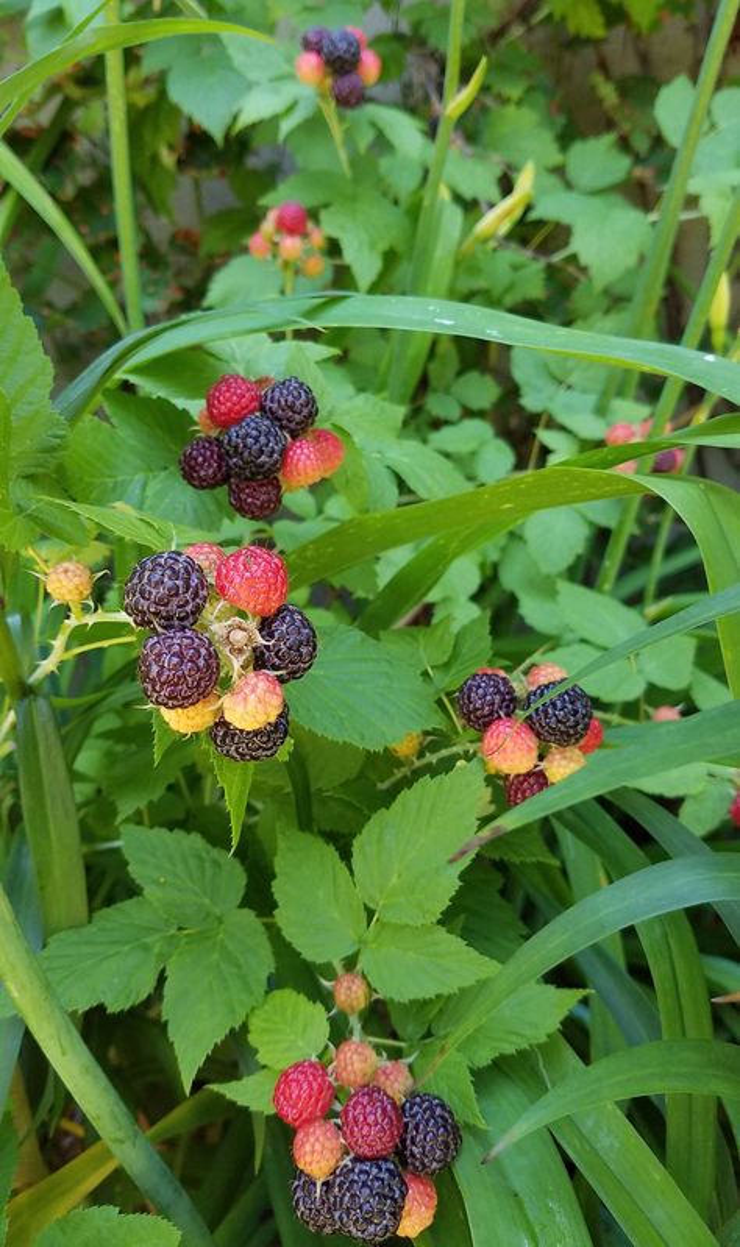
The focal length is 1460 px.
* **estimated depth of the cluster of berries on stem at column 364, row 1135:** 243 millimetres
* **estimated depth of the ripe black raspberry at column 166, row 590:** 219 millimetres
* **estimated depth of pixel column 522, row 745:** 266 millimetres
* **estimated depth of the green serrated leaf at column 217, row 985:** 269 millimetres
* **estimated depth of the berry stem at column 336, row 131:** 421 millimetres
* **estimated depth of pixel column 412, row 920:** 263 millimetres
